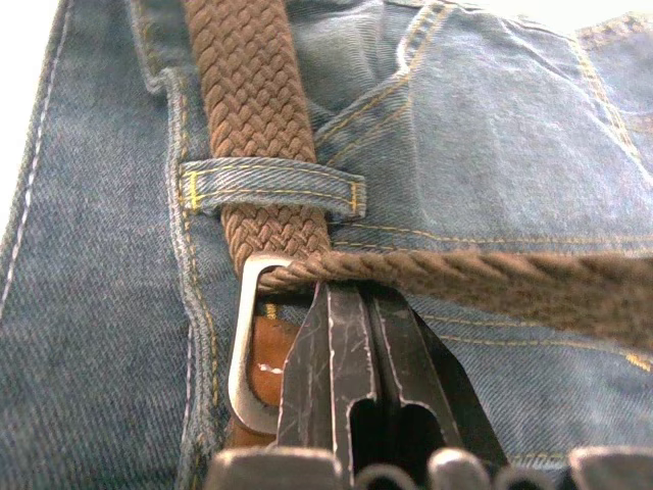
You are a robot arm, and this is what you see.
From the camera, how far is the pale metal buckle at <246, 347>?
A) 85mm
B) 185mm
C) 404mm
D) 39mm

A

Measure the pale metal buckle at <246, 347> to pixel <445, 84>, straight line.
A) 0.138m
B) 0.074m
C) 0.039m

A

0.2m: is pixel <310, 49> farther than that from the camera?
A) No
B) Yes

A

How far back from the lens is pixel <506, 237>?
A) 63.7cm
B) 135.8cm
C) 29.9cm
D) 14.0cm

D

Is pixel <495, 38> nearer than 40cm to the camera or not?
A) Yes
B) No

A

